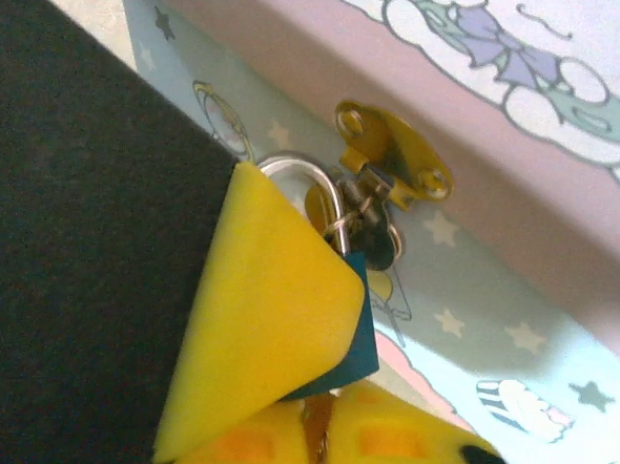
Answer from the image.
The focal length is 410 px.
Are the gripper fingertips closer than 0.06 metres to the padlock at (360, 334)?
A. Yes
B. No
A. Yes
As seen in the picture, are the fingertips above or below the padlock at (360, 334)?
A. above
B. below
B. below
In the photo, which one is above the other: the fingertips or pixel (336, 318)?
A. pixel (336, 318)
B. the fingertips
A. pixel (336, 318)
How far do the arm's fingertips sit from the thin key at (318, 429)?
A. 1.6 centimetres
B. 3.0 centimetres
A. 1.6 centimetres
